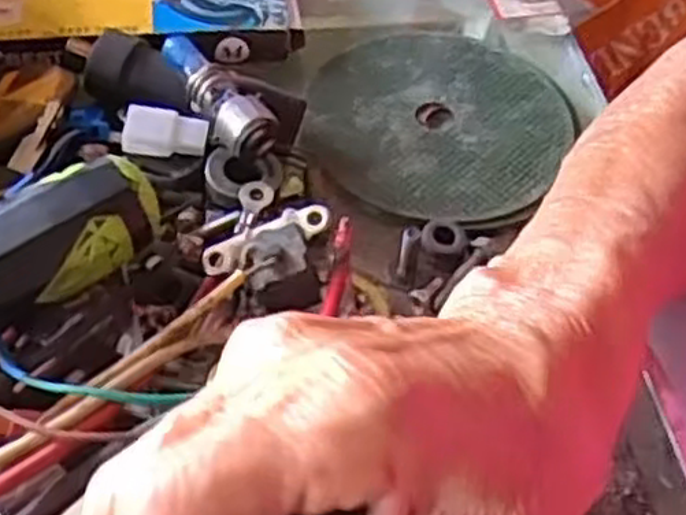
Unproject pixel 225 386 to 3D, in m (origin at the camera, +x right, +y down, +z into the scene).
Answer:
(-0.025, 0.026, 0.199)

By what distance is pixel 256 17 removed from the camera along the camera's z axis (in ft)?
1.266

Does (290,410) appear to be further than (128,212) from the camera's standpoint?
No

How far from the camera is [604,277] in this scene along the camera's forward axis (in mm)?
254

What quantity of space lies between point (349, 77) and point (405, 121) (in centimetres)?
3.4

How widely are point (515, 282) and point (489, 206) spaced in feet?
0.327

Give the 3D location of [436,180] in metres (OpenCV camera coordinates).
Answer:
(0.034, -0.029, 0.358)

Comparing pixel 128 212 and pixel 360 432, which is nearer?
pixel 360 432

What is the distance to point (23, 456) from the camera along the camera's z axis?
0.821 feet

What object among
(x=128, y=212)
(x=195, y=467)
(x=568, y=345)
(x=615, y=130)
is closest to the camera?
(x=195, y=467)

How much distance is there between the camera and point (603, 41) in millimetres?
1185

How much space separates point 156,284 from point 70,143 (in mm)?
65

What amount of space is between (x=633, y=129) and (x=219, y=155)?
140 mm

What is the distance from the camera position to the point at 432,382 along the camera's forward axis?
0.191 meters

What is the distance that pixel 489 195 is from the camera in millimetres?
356

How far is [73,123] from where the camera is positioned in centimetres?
33.4

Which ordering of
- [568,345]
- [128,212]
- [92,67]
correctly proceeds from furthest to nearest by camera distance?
[92,67], [128,212], [568,345]

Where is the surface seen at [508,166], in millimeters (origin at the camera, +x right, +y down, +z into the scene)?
(62, -35, 365)

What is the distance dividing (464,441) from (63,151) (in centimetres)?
20.1

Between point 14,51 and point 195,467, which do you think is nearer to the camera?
point 195,467

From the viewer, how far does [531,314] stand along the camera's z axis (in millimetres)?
242

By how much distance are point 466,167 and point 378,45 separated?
0.076 meters

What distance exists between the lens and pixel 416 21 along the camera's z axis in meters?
0.420
